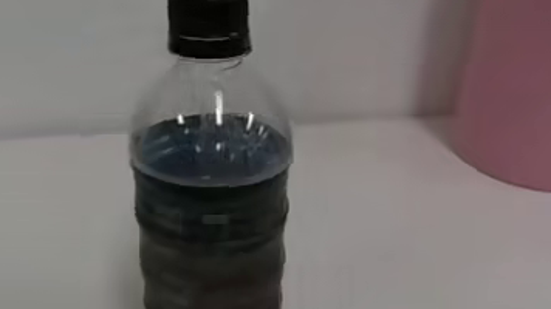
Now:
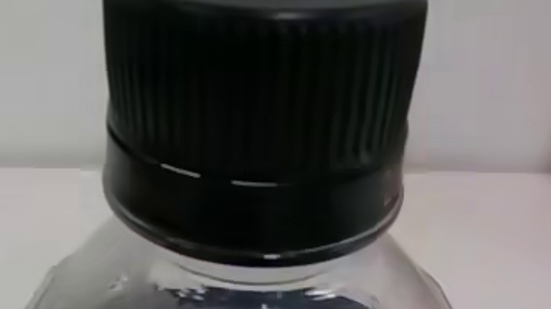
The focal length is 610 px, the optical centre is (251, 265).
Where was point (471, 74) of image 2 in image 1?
[346, 51]
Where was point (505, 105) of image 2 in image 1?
[372, 71]
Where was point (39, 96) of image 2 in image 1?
[50, 86]
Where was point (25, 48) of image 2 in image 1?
[40, 53]
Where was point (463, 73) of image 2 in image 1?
[341, 50]
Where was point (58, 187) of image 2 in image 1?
[68, 149]
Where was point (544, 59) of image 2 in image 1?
[393, 37]
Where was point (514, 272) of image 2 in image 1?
[382, 174]
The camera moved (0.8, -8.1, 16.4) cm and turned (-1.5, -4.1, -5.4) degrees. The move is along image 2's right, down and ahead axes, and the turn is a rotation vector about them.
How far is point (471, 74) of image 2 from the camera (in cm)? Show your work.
Same point in image 1: (346, 51)
Lens distortion: small
With the camera's turn undone = (346, 51) rotated by (1.5, 4.1, 5.4) degrees = (413, 42)
Disparity in x = 413 - 471 = -58 px
Pixels from centre = 413 - 251 = 162 px
Depth = (focal length · move right - pixels from centre · move ahead) / disparity = (610 · 0.8 - 162 · 16.4) / (-58) = (488 - 2656.8) / (-58) = -2168.8 / (-58) = 37.4 cm
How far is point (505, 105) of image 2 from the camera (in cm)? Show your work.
Same point in image 1: (372, 71)
Lens distortion: small
With the camera's turn undone = (372, 71) rotated by (1.5, 4.1, 5.4) degrees = (438, 64)
Disparity in x = 438 - 505 = -67 px
Pixels from centre = 438 - 251 = 187 px
Depth = (focal length · move right - pixels from centre · move ahead) / disparity = (610 · 0.8 - 187 · 16.4) / (-67) = (488 - 3066.8) / (-67) = -2578.8 / (-67) = 38.5 cm
